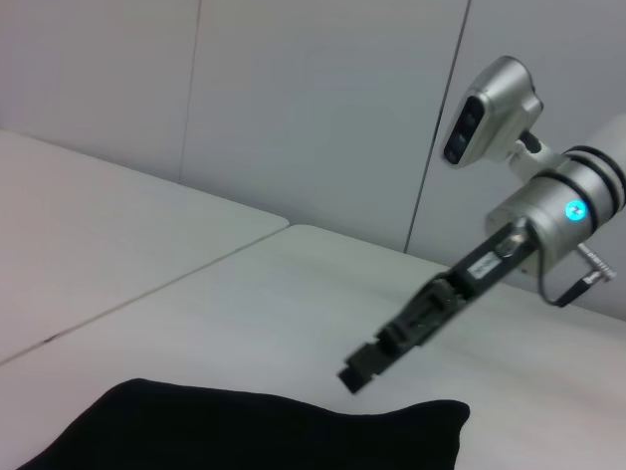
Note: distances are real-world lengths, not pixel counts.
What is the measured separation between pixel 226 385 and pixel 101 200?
453 millimetres

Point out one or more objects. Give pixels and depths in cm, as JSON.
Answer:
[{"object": "shirt", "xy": [245, 433], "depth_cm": 38.2}]

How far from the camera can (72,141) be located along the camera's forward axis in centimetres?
103.3

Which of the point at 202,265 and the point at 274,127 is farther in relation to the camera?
the point at 274,127

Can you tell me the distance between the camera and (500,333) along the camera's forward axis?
2.159 feet

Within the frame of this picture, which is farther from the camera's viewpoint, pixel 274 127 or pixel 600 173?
pixel 274 127

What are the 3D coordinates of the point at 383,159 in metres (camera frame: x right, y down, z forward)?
(0.101, -0.108, 0.867)

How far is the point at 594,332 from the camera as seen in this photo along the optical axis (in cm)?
71.2

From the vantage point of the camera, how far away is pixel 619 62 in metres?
0.74

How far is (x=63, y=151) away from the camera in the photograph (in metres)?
1.02

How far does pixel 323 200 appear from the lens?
0.91m

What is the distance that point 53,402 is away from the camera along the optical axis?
1.320ft

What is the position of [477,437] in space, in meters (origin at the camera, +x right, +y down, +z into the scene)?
(0.123, 0.152, 0.459)

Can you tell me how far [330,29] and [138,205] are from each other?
0.36 meters

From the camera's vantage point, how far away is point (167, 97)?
0.95 metres

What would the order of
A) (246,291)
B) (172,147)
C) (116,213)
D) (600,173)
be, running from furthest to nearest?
(172,147) → (116,213) → (246,291) → (600,173)

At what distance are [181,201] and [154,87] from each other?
0.20 metres

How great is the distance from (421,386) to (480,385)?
0.06 metres
